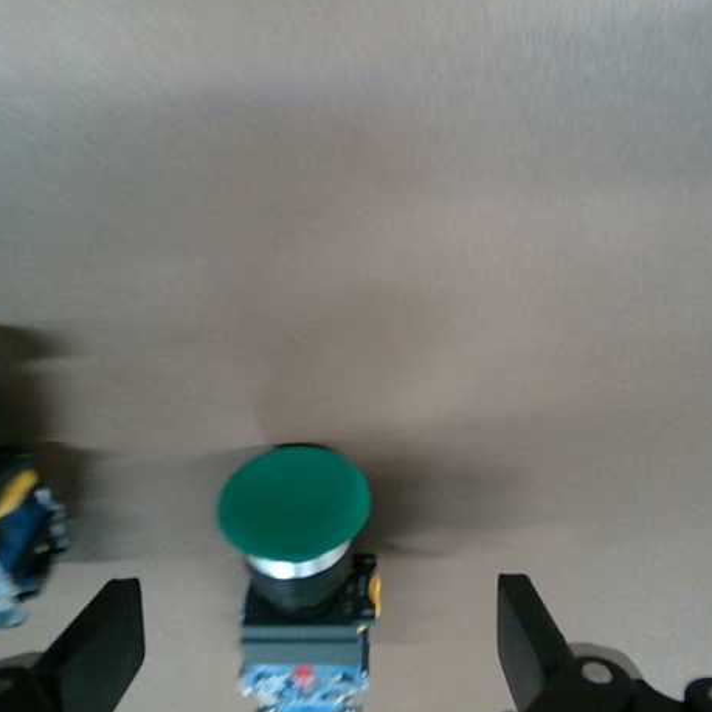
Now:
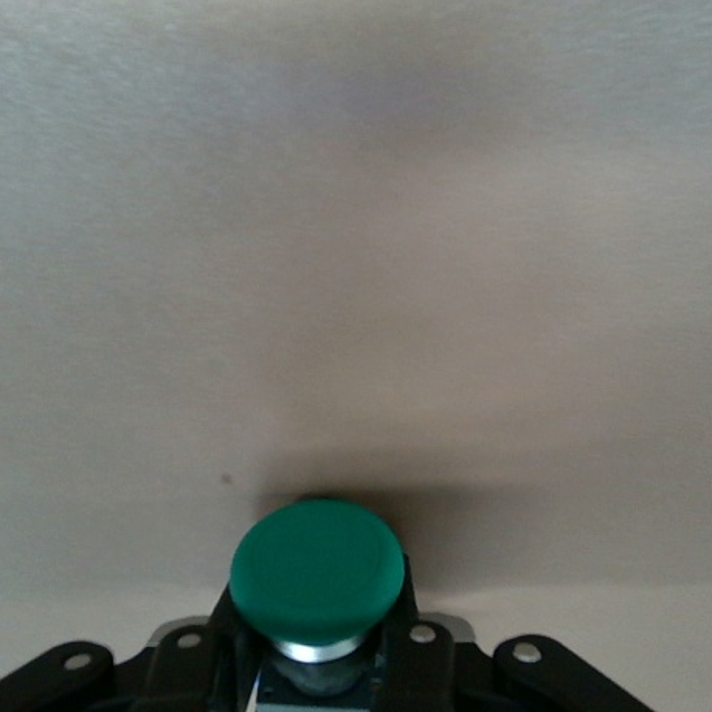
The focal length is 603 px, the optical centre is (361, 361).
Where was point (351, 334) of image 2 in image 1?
out of view
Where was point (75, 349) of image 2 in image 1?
out of view
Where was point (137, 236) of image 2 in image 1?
out of view
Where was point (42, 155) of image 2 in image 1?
out of view
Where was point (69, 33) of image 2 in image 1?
out of view
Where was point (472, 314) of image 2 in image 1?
[7, 102]
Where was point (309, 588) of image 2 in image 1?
out of view
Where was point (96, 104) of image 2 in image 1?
out of view
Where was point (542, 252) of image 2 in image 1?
[50, 35]
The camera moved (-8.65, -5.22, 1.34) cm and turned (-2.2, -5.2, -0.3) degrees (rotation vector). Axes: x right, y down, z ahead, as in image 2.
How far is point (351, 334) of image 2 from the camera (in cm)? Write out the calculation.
Same point in image 1: out of view, so can't triangulate
Estimated depth ~ 12.4 cm
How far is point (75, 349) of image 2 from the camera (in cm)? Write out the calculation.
Same point in image 1: out of view, so can't triangulate
Estimated depth ~ 13.2 cm
